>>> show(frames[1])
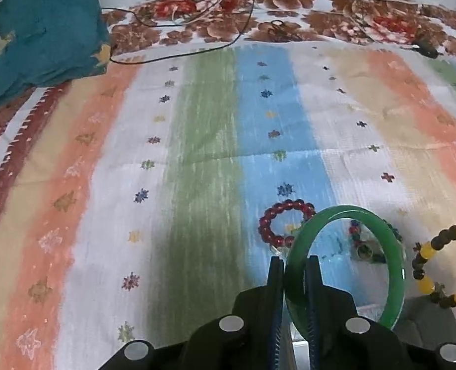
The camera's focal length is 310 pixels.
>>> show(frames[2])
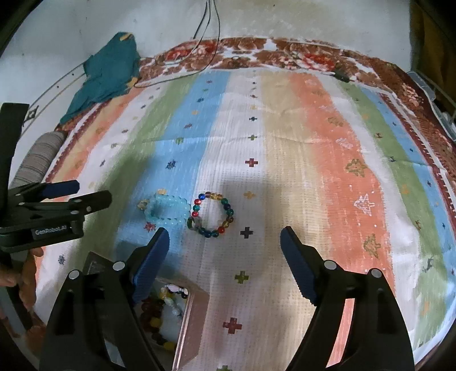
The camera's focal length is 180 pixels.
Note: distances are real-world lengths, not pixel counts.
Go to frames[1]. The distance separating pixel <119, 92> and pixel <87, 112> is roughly 8.0 cm.
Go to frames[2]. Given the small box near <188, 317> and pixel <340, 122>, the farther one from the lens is pixel <340, 122>.
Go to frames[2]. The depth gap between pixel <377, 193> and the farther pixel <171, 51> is 49.3 cm.
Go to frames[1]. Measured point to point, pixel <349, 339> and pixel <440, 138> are 50.2 cm apart.
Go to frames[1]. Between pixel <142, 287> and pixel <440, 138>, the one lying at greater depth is pixel <440, 138>.
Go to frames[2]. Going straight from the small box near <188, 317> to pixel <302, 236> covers 16.4 cm.
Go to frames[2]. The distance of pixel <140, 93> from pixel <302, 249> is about 69.7 cm.
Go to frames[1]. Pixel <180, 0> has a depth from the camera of 85.8 cm.
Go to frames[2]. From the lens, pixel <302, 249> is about 8.6 cm away.
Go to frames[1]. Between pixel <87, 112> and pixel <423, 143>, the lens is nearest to pixel <423, 143>.
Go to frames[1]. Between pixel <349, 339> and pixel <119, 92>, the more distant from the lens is pixel <119, 92>.
